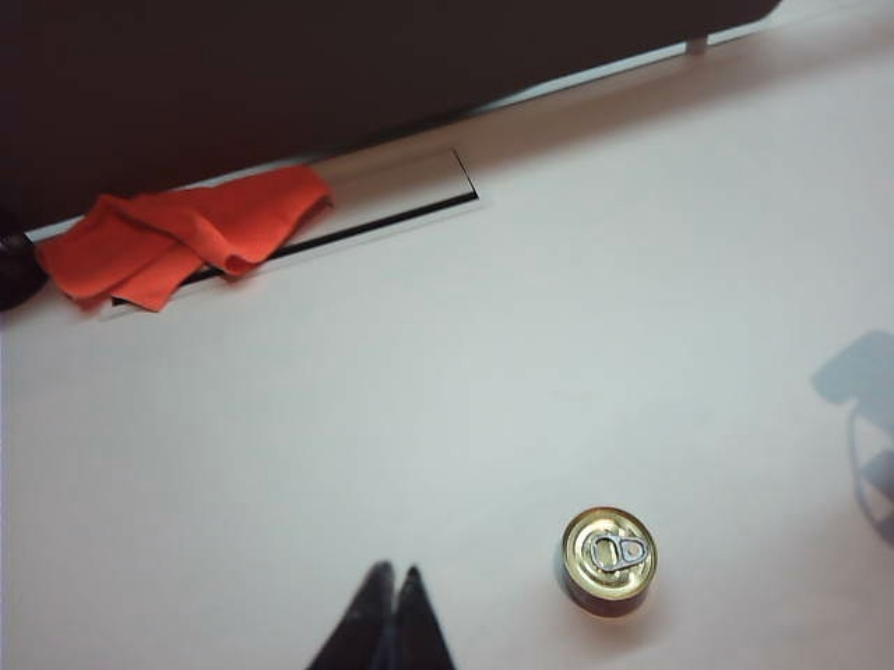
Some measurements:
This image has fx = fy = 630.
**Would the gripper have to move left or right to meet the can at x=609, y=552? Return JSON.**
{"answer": "right"}

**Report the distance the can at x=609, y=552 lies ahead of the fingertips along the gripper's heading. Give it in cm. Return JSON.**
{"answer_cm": 17.8}

